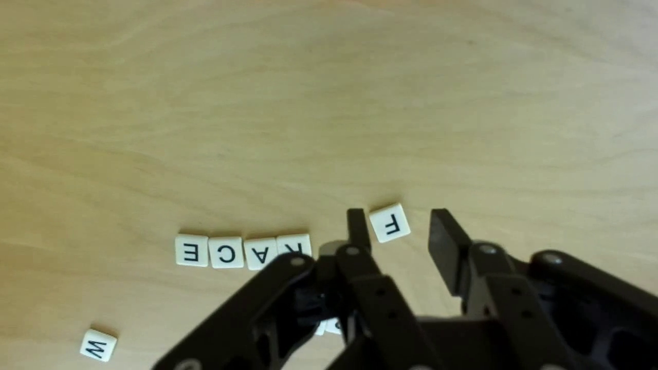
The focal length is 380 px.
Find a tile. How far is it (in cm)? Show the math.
Position in the image: (389, 222)
Edge pixels: (384, 208), (395, 238)
Apparent size = √((395 − 384)² + (238 − 208)²) = 32 px
Physical size ≈ 1.9 cm
Distance = focal length × physical size ÷ apparent size = 380 × 1.9 ÷ 32 = 22.6 cm
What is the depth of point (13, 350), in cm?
25.1
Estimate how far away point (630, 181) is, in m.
0.203
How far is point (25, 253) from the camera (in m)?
0.226
